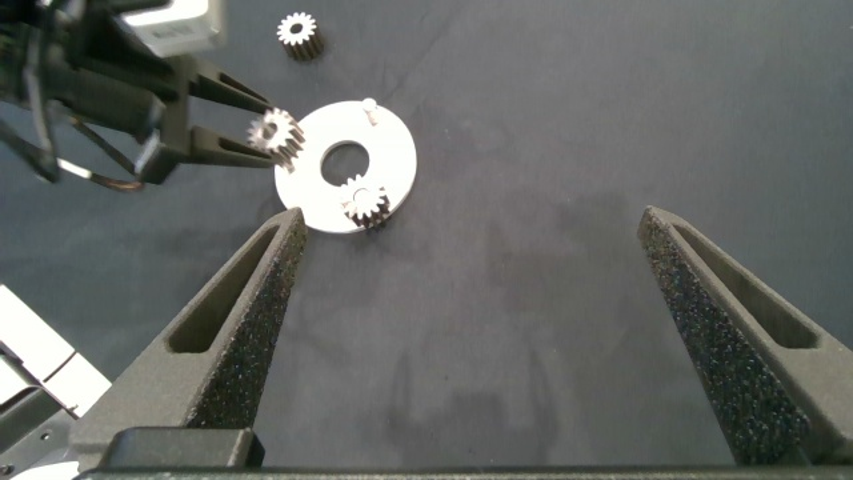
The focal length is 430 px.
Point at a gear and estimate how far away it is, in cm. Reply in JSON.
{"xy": [300, 39], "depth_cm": 45.0}
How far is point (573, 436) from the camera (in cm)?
33.1
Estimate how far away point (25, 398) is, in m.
0.425
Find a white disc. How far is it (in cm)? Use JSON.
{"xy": [336, 126], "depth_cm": 42.7}
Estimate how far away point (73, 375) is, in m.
0.448
